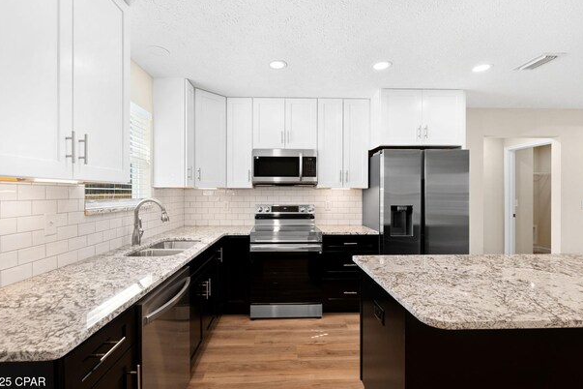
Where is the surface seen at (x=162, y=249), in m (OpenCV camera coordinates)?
(-1.06, 0.45, 2.46)

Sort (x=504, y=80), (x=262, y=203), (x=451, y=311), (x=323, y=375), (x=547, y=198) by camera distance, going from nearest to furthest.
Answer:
(x=451, y=311), (x=323, y=375), (x=504, y=80), (x=262, y=203), (x=547, y=198)

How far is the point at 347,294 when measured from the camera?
3.19m

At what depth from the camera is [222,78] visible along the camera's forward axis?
9.50 feet

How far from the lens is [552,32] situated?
2.08 meters

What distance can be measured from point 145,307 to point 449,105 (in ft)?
10.9

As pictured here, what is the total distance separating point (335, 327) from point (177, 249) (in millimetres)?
1647

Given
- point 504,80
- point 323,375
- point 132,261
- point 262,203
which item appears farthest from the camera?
point 262,203

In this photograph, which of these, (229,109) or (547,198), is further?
(547,198)

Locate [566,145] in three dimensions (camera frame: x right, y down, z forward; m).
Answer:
(3.64, -0.65, 4.09)

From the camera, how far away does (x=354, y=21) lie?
1.94 meters

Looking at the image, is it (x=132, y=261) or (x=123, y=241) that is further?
(x=123, y=241)

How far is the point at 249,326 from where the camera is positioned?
2.92m

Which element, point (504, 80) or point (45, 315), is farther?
point (504, 80)

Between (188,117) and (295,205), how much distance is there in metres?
1.58

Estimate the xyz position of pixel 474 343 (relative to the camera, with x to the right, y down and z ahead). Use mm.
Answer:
(643, 523, 1082)

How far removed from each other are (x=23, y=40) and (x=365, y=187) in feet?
10.1

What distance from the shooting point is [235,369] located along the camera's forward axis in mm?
2252

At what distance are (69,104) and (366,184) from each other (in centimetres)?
292

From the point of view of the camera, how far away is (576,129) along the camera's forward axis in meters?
4.08

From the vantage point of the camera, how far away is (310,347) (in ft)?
8.36

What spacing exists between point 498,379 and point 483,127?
3.70 meters

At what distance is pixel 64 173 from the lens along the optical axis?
114cm
